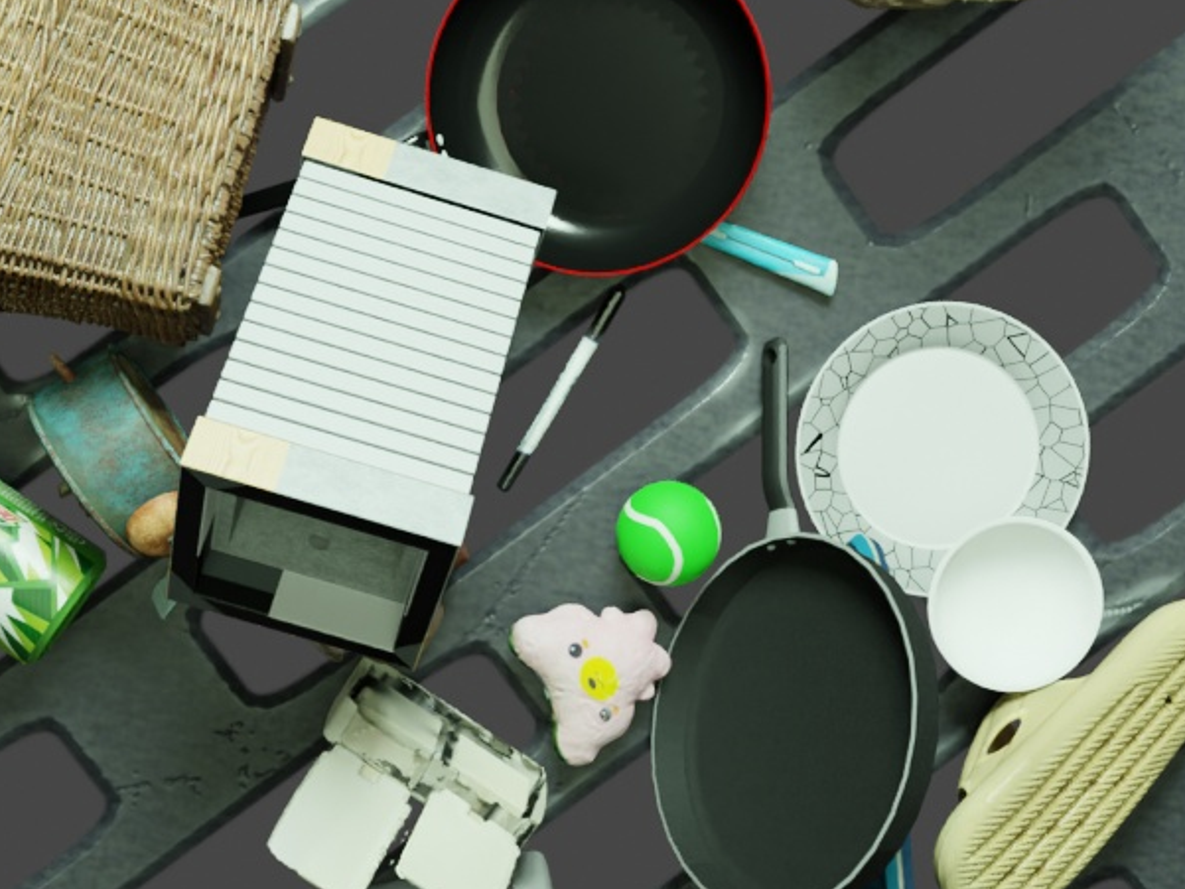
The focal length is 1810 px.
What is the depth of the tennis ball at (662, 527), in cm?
113.3
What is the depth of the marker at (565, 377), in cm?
115.0
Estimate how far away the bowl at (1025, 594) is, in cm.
114.2
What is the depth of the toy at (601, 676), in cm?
114.5
